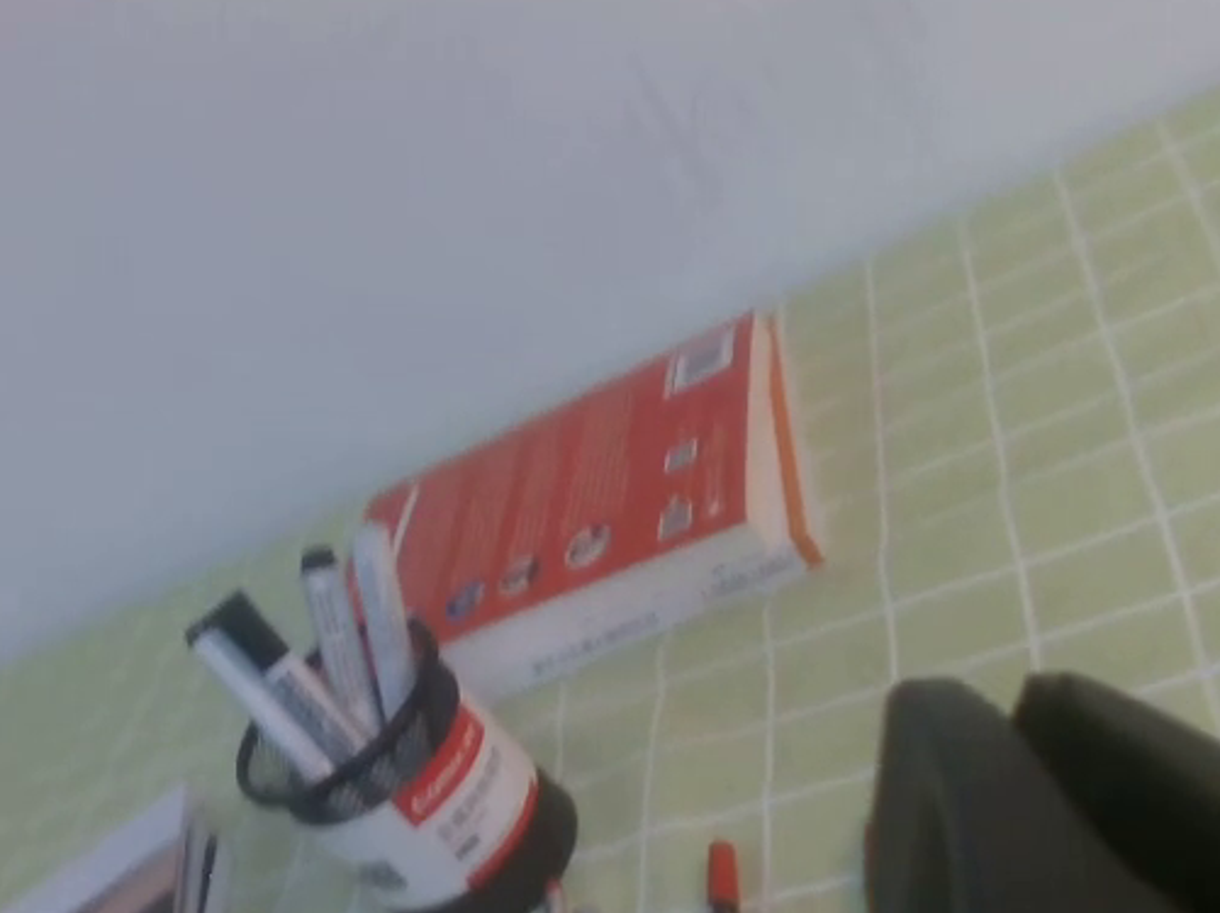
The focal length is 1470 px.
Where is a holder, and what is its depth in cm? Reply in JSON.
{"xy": [441, 814], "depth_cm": 52.2}
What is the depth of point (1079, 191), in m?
0.669
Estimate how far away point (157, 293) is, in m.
0.860
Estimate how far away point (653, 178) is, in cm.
75.4
